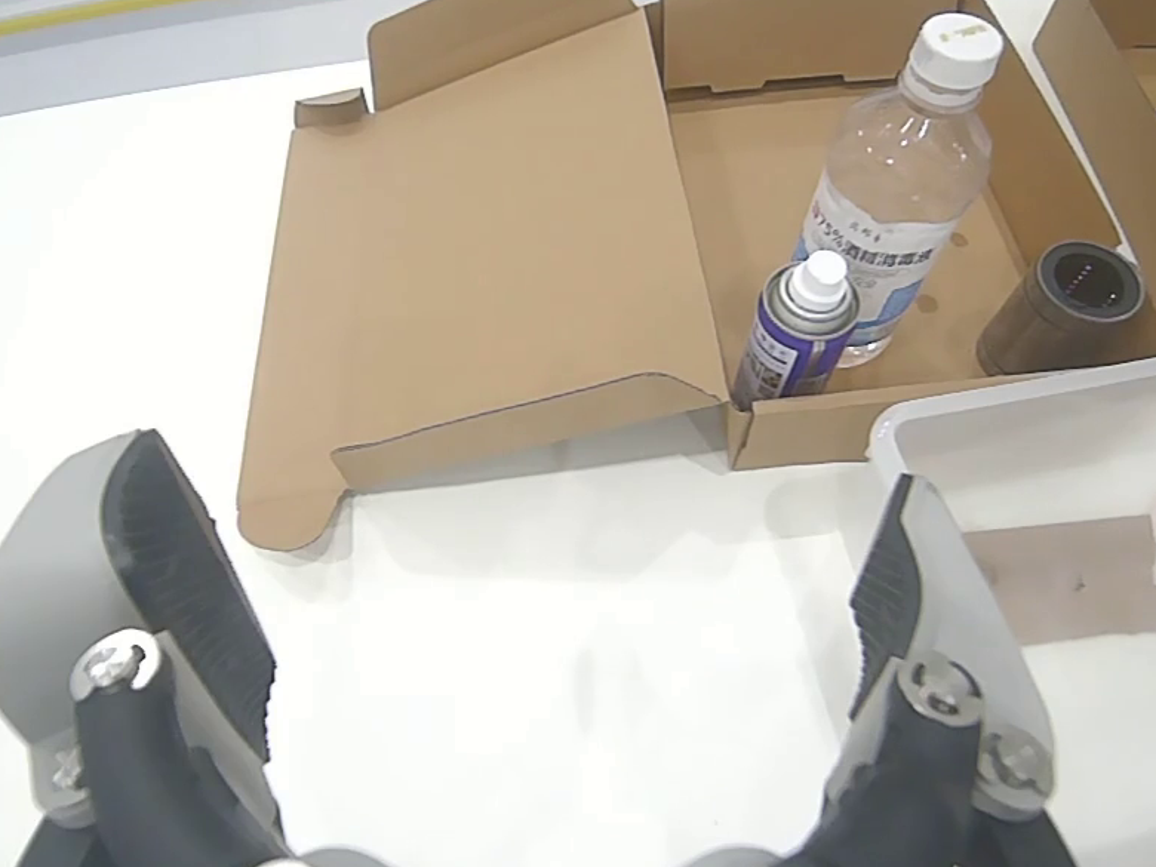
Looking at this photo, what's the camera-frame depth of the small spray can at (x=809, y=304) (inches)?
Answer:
around 12.0 inches
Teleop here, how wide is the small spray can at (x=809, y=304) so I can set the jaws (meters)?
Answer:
around 0.041 meters
